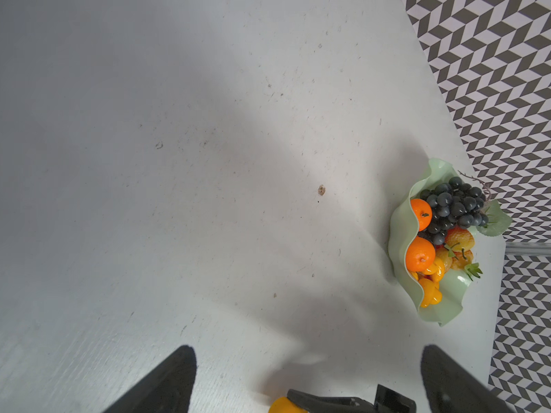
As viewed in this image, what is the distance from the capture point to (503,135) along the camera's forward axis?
0.478 metres

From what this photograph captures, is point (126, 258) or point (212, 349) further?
point (212, 349)

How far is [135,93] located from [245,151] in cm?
8.9

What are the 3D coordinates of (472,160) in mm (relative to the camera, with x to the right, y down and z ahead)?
(506, -111, 556)

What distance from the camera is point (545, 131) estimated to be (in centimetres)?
43.4

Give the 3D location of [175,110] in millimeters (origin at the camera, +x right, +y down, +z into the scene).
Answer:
(-78, -70, 195)

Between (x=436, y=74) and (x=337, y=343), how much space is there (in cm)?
51.3

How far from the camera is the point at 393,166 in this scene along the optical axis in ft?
1.162

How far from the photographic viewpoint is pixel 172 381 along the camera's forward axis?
0.082m

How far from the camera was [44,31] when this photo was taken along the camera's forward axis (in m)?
0.159

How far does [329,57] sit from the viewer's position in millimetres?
290

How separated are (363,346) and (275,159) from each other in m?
0.259

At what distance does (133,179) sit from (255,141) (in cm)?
10.8

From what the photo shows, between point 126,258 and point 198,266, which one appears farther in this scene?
point 198,266

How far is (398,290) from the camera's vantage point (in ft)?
1.152

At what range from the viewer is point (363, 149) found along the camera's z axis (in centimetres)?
31.8

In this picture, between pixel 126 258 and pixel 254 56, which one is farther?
pixel 254 56
